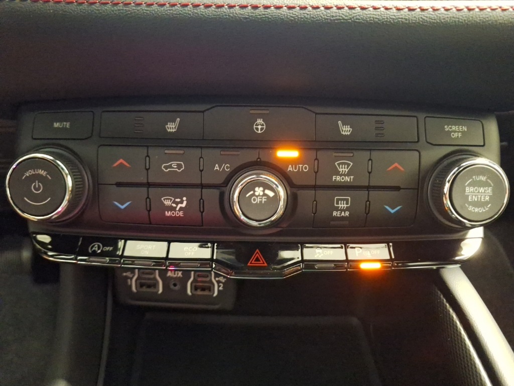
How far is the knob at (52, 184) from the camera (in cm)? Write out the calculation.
Edge pixels: (5, 184), (89, 184)
Real size ≈ 5.1 cm
Apparent size = 89 − 5 = 84 px
Focal length ≈ 340 px
Distance from the camera = focal length × real size ÷ apparent size = 340 × 5.1 ÷ 84 = 20.6 cm
